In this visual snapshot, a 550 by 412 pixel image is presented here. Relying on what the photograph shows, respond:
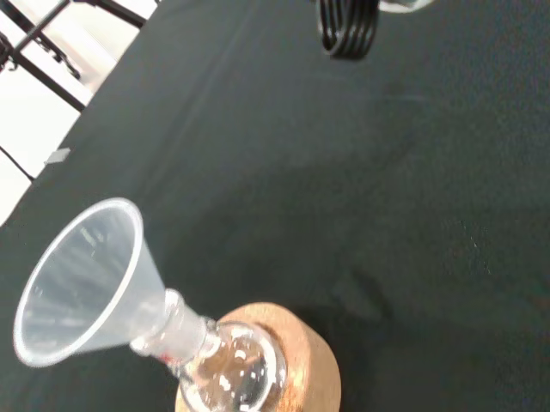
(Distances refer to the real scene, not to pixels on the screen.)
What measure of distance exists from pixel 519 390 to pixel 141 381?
225mm

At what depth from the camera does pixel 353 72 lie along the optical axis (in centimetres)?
40.9

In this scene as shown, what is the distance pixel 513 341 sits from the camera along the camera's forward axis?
0.226 metres

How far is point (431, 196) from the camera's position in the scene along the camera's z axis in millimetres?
295

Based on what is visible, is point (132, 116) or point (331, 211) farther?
point (132, 116)

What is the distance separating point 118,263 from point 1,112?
2238 mm

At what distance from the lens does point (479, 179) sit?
28.5 cm

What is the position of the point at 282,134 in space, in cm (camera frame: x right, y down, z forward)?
(0.4, -5.8, 41.4)

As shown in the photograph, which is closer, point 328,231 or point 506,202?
point 506,202

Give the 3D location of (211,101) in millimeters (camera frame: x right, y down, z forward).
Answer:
(-64, -103, 513)

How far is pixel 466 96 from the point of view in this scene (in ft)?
1.073

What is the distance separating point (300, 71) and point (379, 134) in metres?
0.134

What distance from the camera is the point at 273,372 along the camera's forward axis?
237 mm

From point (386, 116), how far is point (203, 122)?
20.2 cm

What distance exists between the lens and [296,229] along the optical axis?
1.117 feet

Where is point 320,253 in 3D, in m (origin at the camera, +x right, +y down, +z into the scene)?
(0.026, 0.028, 0.316)

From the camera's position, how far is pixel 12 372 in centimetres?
42.6

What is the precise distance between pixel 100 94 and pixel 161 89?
0.466 ft

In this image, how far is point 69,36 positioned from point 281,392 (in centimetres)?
336.2

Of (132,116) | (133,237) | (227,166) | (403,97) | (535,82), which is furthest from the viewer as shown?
(132,116)

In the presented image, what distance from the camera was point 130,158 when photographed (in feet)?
1.769

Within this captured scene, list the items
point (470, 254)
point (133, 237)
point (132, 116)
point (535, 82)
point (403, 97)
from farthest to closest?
point (132, 116), point (403, 97), point (535, 82), point (470, 254), point (133, 237)
